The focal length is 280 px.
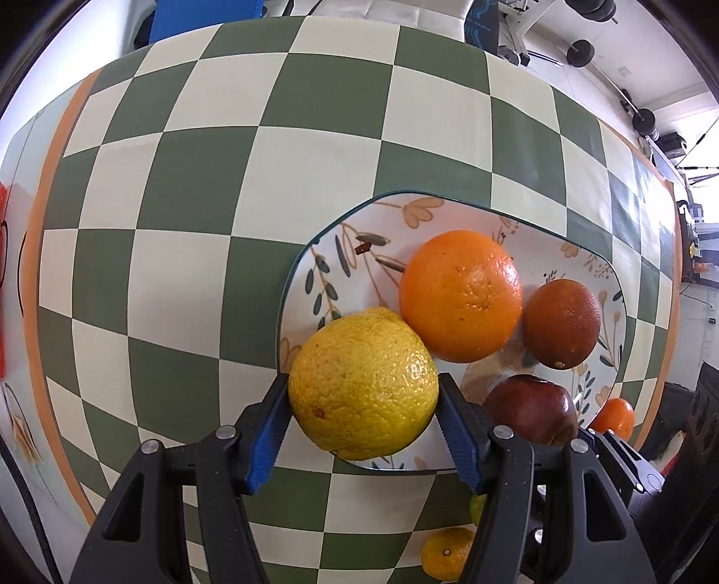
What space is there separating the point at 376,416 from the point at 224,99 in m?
0.21

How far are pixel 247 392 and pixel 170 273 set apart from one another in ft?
0.29

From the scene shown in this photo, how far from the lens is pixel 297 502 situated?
0.17 meters

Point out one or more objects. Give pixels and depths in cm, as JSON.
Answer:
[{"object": "floral plate", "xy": [342, 243], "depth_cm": 13.1}, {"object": "green-and-cream checkered tablecloth", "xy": [225, 180], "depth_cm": 14.1}, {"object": "dark reddish orange", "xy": [562, 324], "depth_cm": 11.8}, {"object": "yellow citrus fruit", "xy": [363, 384], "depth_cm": 9.0}]

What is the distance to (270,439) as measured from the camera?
0.269ft

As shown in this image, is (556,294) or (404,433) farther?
(556,294)

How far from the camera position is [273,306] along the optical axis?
0.15 m

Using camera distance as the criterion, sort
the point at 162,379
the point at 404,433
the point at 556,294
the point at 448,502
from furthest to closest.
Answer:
1. the point at 448,502
2. the point at 162,379
3. the point at 556,294
4. the point at 404,433

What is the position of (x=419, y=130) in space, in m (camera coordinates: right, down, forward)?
(0.037, -0.114, 0.151)

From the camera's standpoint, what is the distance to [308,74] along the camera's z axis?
5.43 inches

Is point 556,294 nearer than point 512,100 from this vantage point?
Yes

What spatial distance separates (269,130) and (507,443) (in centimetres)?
19.7

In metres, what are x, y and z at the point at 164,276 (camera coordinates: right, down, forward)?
(-0.125, -0.018, 0.142)

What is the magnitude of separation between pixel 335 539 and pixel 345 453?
16.8cm

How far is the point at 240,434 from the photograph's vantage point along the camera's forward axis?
2.88 inches

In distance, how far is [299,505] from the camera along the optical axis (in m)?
0.17

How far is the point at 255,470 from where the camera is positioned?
0.06 meters

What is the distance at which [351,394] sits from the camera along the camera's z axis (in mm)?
89
